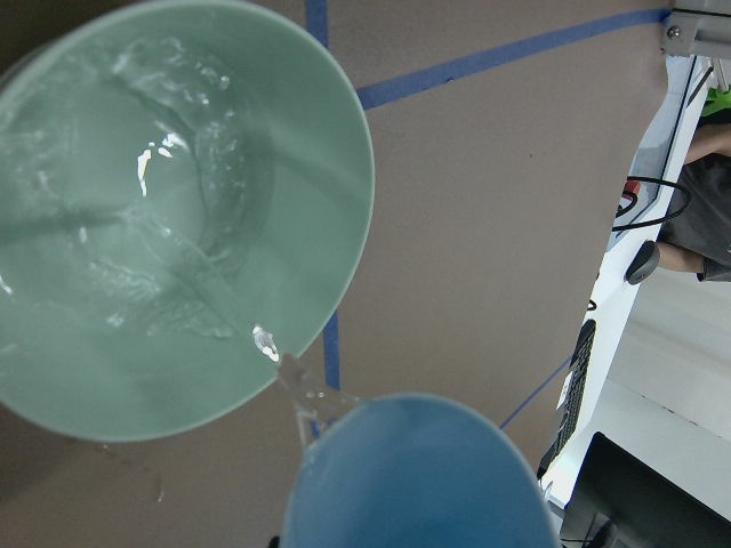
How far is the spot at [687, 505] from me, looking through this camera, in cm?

77.7 centimetres

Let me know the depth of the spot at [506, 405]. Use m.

0.543 metres

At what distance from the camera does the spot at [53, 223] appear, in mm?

146 millimetres

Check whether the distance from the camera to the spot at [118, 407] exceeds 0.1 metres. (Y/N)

Y

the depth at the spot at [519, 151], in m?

0.338 metres

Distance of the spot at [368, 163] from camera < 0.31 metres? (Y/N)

Y

